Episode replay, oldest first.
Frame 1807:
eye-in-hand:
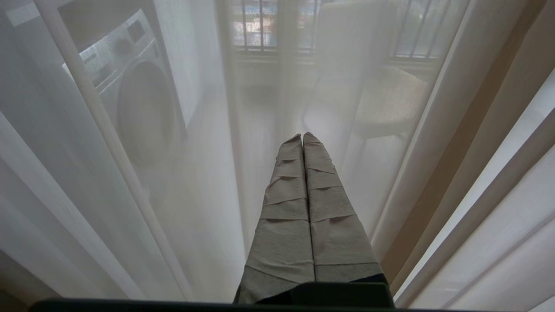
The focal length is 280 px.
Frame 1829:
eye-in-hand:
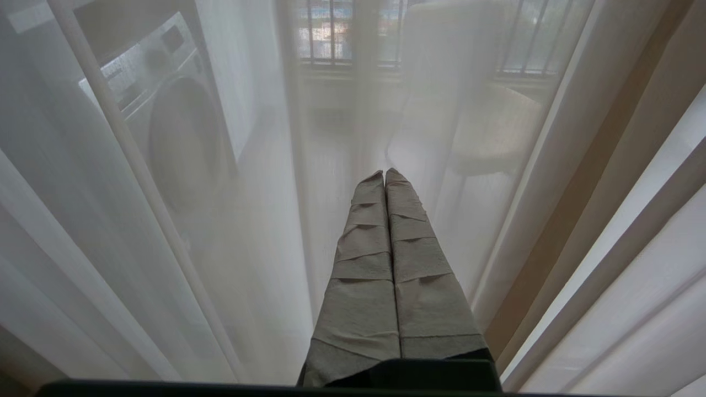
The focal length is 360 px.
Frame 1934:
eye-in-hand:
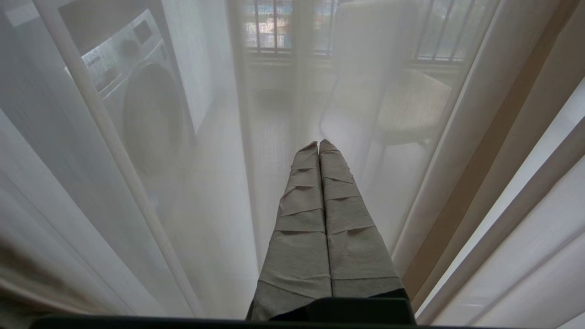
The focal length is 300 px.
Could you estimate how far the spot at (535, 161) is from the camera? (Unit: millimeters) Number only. 386
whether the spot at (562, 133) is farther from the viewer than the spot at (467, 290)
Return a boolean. False
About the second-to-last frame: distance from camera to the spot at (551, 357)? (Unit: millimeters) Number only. 684
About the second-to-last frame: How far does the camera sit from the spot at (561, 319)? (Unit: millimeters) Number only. 576
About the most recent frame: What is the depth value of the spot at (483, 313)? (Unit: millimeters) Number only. 748
